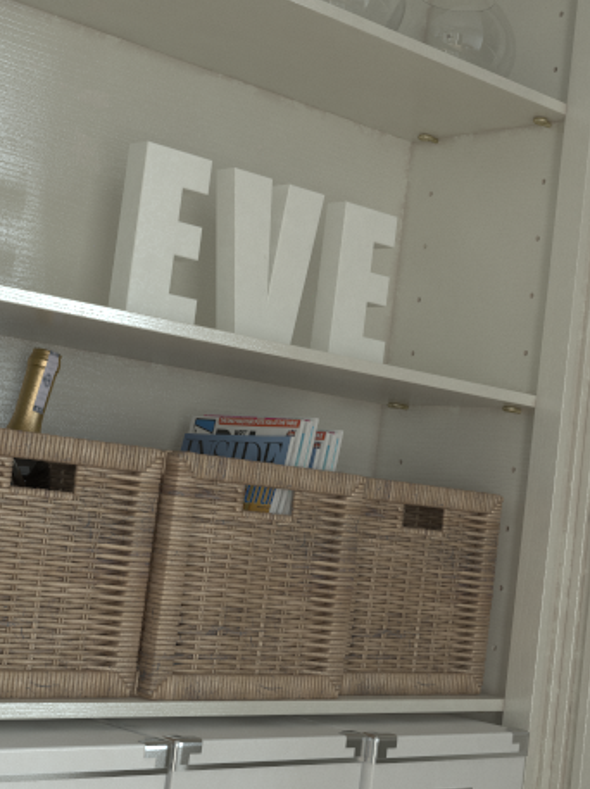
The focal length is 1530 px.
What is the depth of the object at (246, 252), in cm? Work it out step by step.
Edges: (119, 223), (389, 279)
Actual size ≈ 33.8 cm
Apparent size = √((389 - 119)² + (279 - 223)²) = 276 px
Depth = focal length · actual size / apparent size = 1530 · 33.8 / 276 = 187.4 cm
